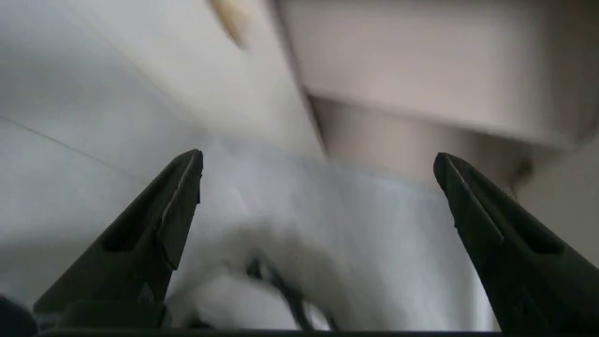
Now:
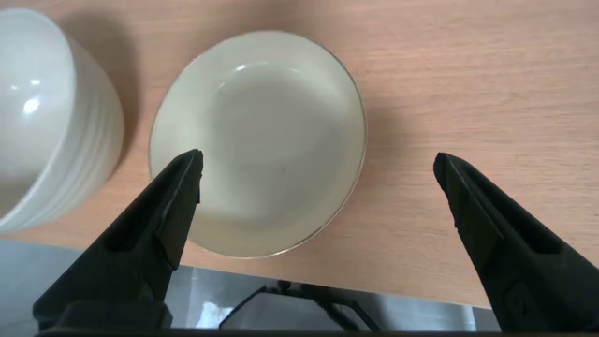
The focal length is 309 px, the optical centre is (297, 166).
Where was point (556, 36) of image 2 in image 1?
out of view
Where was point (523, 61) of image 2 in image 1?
out of view
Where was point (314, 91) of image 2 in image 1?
out of view
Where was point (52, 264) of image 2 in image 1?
[43, 78]
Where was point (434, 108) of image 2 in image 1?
out of view
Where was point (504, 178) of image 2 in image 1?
out of view
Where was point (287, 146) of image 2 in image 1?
out of view
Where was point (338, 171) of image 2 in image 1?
out of view
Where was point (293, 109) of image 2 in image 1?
out of view
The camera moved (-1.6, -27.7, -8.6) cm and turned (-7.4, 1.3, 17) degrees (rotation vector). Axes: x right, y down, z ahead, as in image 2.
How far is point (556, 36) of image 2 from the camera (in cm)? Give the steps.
Same point in image 1: out of view, so can't triangulate
Depth ≈ 19.4 cm
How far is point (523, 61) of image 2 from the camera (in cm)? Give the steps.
Same point in image 1: out of view, so can't triangulate
Depth ≈ 19.6 cm
